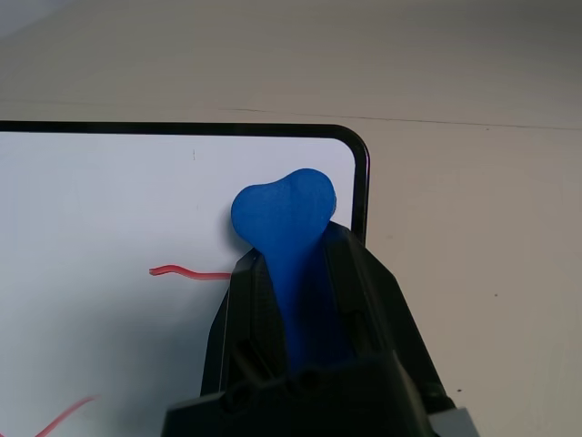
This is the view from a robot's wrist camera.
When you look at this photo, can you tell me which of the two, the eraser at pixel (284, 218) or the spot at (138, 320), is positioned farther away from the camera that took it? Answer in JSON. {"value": "spot at (138, 320)"}
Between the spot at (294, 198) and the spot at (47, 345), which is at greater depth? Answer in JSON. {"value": "spot at (47, 345)"}
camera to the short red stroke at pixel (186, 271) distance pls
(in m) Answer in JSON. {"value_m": 0.161}
